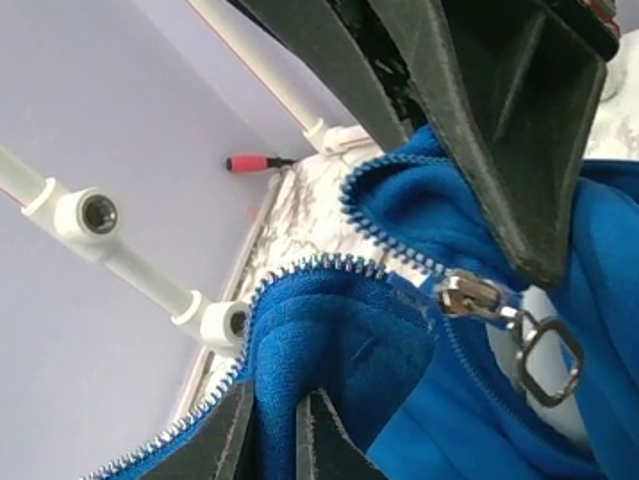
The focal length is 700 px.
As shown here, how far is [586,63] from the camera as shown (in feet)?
0.659

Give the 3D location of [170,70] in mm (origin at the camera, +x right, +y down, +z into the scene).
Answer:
(-198, -223, 952)

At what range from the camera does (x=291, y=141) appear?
3.398 ft

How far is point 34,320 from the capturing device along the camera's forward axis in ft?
2.353

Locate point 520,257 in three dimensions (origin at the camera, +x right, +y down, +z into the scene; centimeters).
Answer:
(4.5, 0.4, 15.8)

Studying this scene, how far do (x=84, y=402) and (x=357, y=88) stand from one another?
2.116 feet

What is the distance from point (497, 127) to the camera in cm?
17.7

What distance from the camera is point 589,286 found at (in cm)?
17.0

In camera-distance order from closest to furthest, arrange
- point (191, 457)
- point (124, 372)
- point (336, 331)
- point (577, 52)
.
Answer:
point (191, 457)
point (336, 331)
point (577, 52)
point (124, 372)

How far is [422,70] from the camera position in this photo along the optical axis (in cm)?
17.4

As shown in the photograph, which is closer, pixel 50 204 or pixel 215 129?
pixel 50 204

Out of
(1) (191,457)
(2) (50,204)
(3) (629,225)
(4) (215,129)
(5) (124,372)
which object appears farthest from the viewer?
(4) (215,129)

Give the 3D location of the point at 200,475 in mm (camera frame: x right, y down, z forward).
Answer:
(-16, 32, 92)

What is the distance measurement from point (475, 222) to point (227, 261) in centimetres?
80.5

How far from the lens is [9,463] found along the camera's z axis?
2.173ft

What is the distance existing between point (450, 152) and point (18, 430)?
64.2 centimetres

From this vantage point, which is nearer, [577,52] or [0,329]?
[577,52]

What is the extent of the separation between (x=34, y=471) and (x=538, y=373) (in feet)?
2.105

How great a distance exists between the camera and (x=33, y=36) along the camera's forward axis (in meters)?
0.802

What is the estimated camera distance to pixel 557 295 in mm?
169

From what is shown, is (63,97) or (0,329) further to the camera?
(63,97)

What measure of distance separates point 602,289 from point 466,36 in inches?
2.98

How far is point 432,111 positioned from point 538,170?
0.032m
